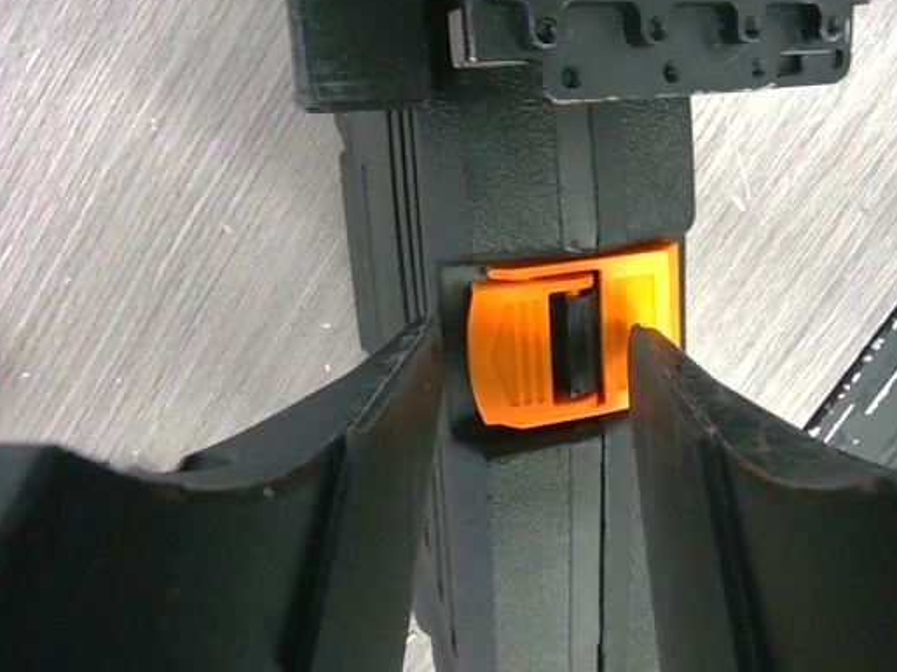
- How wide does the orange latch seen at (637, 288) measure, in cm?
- Approximately 5 cm.
